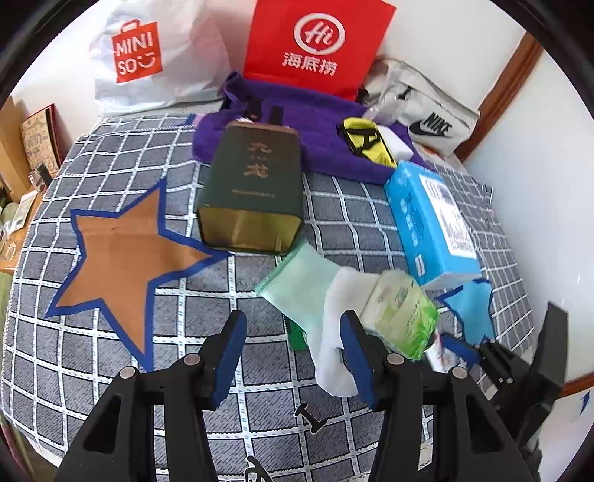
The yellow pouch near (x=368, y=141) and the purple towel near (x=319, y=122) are 4 inches apart.
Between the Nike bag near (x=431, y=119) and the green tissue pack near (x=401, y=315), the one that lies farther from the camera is the Nike bag.
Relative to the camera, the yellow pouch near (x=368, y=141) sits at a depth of 12 inches.
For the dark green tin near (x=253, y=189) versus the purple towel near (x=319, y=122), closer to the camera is the dark green tin.
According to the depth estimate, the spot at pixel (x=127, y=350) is 5 inches from the camera.
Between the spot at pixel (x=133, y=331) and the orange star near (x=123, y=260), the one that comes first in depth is the spot at pixel (x=133, y=331).
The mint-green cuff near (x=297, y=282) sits 8 inches from the camera.
